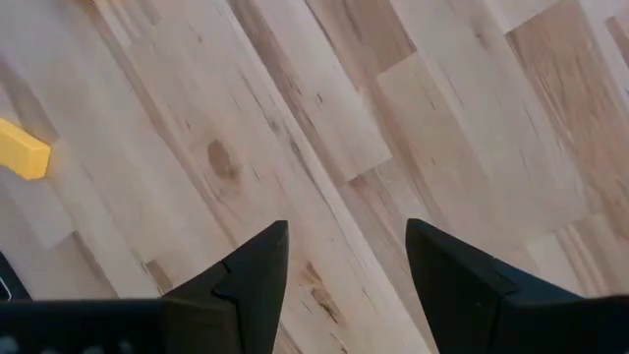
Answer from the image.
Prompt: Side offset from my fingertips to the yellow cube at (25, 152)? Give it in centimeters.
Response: 24.9 cm left

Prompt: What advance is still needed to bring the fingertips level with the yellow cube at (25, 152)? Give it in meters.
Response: 0.149 m

